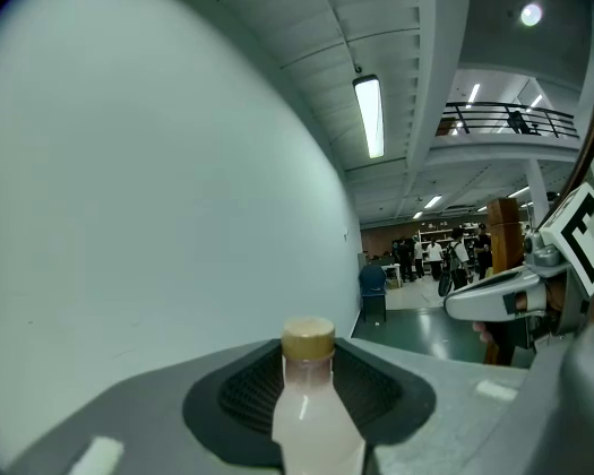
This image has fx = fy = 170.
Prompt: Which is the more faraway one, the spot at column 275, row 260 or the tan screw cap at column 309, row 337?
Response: The spot at column 275, row 260

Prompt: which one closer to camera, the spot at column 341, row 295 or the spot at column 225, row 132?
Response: The spot at column 225, row 132

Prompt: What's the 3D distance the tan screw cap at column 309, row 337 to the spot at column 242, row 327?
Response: Approx. 0.466m

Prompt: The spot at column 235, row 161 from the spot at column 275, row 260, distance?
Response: Approx. 0.410m

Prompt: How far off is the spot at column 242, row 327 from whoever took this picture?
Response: Approx. 0.470m

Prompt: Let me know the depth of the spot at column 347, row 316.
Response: Approx. 1.663m

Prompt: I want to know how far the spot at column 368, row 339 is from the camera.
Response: Approx. 1.606m

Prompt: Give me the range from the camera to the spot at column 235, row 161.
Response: Approx. 0.579m

